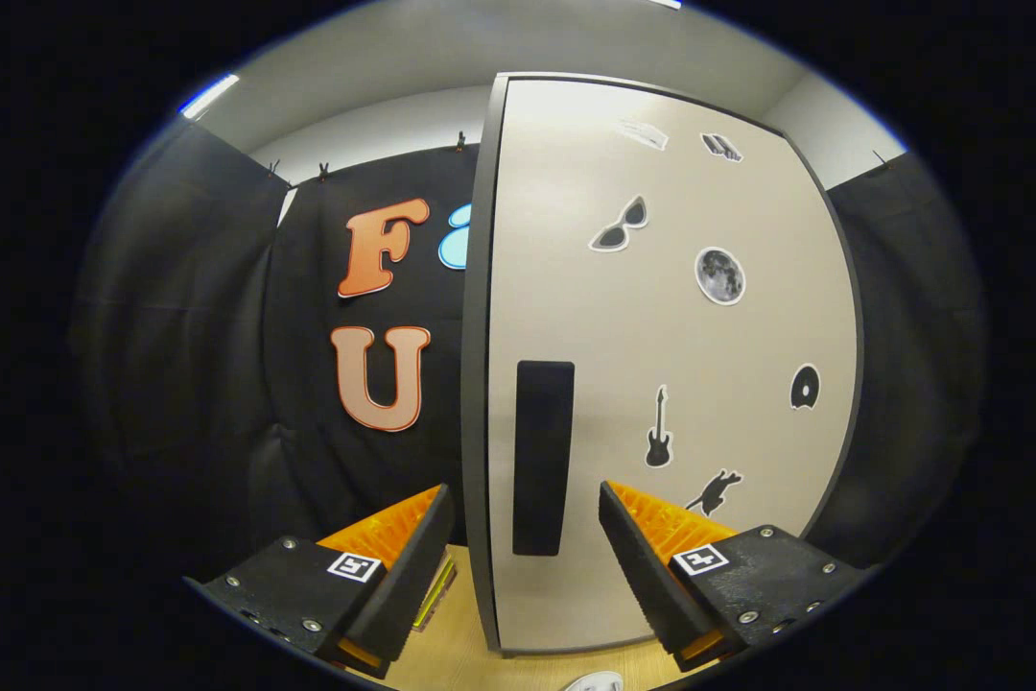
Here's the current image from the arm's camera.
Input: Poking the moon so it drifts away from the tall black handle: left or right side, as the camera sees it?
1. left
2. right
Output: 1.
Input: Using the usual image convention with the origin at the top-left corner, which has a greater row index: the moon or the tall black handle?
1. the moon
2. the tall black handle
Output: 2.
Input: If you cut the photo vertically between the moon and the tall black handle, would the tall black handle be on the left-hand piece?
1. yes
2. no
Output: 1.
